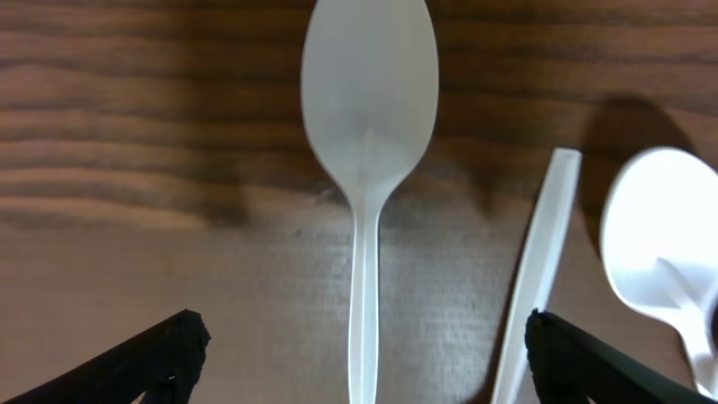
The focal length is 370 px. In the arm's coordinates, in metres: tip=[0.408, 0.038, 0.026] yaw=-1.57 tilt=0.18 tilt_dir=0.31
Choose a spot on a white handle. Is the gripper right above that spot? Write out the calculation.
White handle: at (365, 273)
Spot straight below the gripper: (364, 271)
Error right in the image ≈ 0.000 m
Error up in the image ≈ -0.001 m
Image right, in the arm's axes = (cos(yaw), sin(yaw)) = (cos(-1.57), sin(-1.57)) = (0.001, -1.000)
Image up, in the arm's axes = (-sin(yaw), cos(yaw)) = (1.000, 0.001)
Move = error right · image right + error up · image up = 0.000 · (0.001, -1.000) + (-0.001) · (1.000, 0.001) = (-0.001, 0.000) m
New position = tip + move = (0.408, 0.038) + (-0.001, 0.000) = (0.407, 0.038) m
Length of the move = √((-0.001)² + 0.000²) = 0.001 m
Lined up (within 0.02 m)? 0.001 < 0.02, so yes
